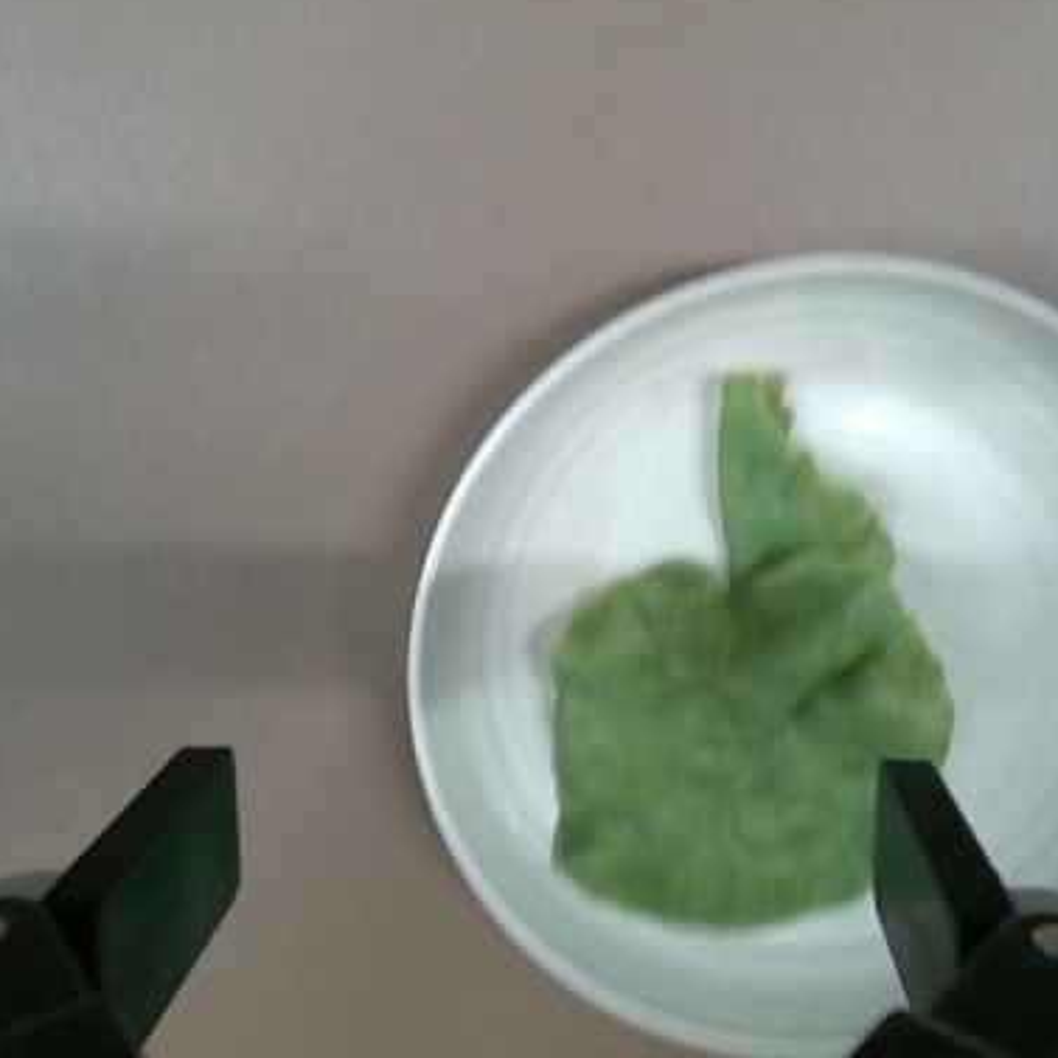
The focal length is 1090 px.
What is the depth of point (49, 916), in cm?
10.9
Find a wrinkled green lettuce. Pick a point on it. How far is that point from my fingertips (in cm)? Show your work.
Where the fingertips would meet: at (558, 807), depth ≈ 16.4 cm
Wrinkled green lettuce: at (739, 694), depth ≈ 26.0 cm
Forward = object depth - fingertip depth = 26.0 - 16.4 = 9.6 cm
Right of the fingertips ≈ 3.7 cm
Down from the fingertips ≈ 0.9 cm
Total distance = √(forward² + right² + down²) = √(9.6² + 3.7² + 0.9²) = 10.3 cm
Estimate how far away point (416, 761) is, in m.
0.28
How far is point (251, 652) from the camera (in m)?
0.28
